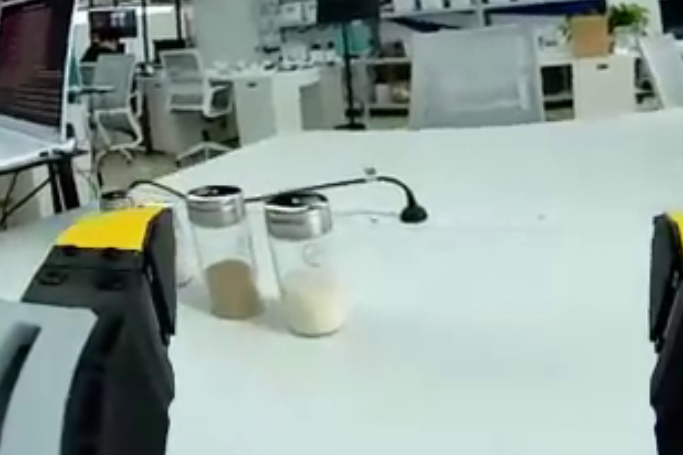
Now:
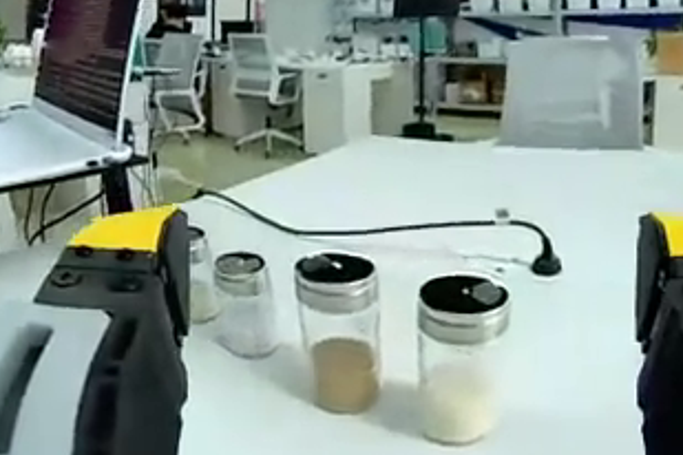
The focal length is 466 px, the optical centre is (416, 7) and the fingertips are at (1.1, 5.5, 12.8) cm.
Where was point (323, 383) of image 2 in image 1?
[218, 294]
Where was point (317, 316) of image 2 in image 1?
[203, 232]
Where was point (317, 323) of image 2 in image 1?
[207, 245]
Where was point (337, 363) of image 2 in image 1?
[228, 280]
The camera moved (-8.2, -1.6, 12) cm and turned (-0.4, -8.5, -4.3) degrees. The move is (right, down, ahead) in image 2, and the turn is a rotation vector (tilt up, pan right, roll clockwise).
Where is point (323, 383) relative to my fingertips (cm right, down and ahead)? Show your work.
In image 1: (218, 294)
Lens distortion: too large to triangulate
Depth ≈ 23.8 cm
Right of the camera ≈ -6.4 cm
Down from the camera ≈ 26.0 cm
Offset = (right, down, depth) − fingertips = (-6.4, 26.0, 23.8) − (1.1, 5.5, 12.8) = (-7.5, 20.5, 11.0) cm
Between the fingers? no
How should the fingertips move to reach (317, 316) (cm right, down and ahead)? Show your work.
In image 1: (203, 232)
Lens distortion: too large to triangulate
Depth ≈ 24.0 cm
Right of the camera ≈ -6.2 cm
Down from the camera ≈ 19.5 cm
Offset = (right, down, depth) − fingertips = (-6.2, 19.5, 24.0) − (1.1, 5.5, 12.8) = (-7.3, 14.0, 11.2) cm
Between the fingers? no
